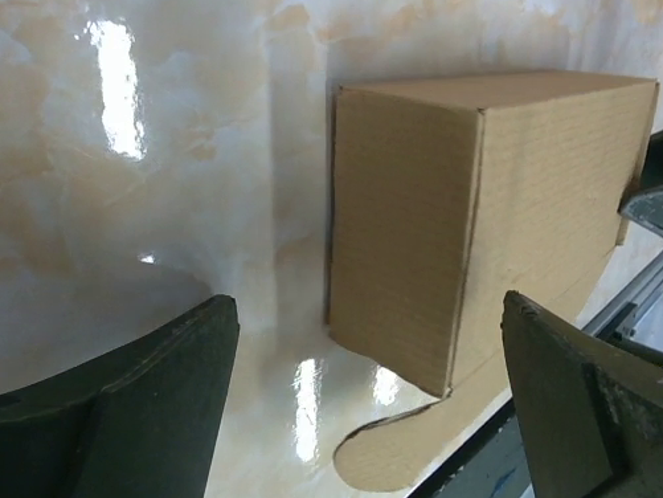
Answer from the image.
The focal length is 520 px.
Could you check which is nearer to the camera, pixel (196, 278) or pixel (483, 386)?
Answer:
pixel (196, 278)
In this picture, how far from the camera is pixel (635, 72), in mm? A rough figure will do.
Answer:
around 373 mm
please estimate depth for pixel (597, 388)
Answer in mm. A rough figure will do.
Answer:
around 84 mm
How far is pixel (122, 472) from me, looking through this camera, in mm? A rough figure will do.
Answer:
around 84 mm
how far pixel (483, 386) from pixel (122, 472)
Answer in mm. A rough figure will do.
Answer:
around 161 mm
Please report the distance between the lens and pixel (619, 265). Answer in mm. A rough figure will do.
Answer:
around 512 mm
